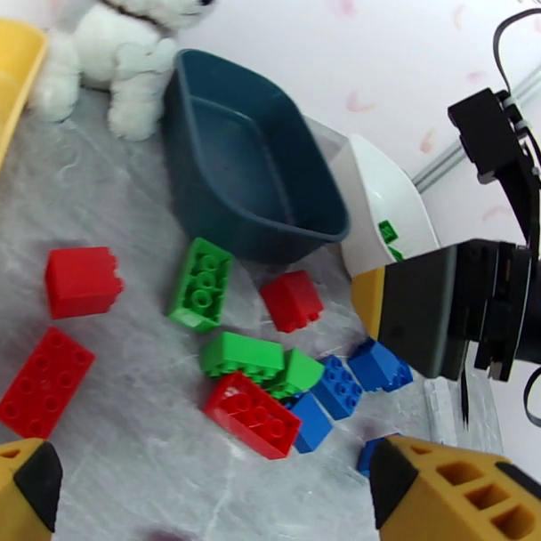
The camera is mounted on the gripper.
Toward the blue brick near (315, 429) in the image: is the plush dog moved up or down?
Down
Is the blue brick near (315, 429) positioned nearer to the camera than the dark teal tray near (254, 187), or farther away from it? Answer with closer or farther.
Closer
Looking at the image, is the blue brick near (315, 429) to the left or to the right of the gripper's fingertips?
Right
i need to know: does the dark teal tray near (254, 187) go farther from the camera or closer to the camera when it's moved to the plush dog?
Closer
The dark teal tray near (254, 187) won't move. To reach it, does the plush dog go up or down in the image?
Down
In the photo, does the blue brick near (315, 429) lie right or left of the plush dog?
Right
